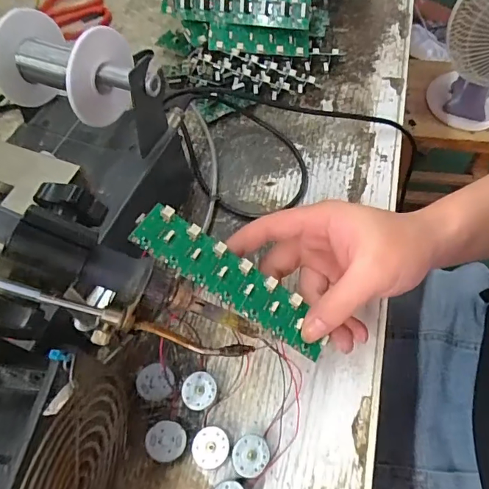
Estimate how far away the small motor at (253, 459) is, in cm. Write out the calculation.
Endpoints: (250, 433), (250, 479)
Real size ≈ 2.9 cm
Apparent size = 479 − 433 = 46 px
Focal length ≈ 430 px
Depth = focal length × real size / apparent size = 430 × 2.9 / 46 = 27.1 cm
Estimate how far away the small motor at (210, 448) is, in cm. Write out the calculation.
Endpoints: (210, 426), (210, 470)
Real size ≈ 2.8 cm
Apparent size = 470 − 426 = 44 px
Depth = focal length × real size / apparent size = 430 × 2.8 / 44 = 27.4 cm
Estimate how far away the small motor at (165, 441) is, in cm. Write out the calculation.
Endpoints: (165, 420), (165, 463)
Real size ≈ 2.7 cm
Apparent size = 463 − 420 = 43 px
Depth = focal length × real size / apparent size = 430 × 2.7 / 43 = 27.0 cm
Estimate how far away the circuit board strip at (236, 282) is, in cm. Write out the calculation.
Endpoints: (138, 219), (323, 345)
Real size ≈ 14.2 cm
Apparent size = √((323 − 138)² + (345 − 219)²) = 224 px
Depth = focal length × real size / apparent size = 430 × 14.2 / 224 = 27.3 cm
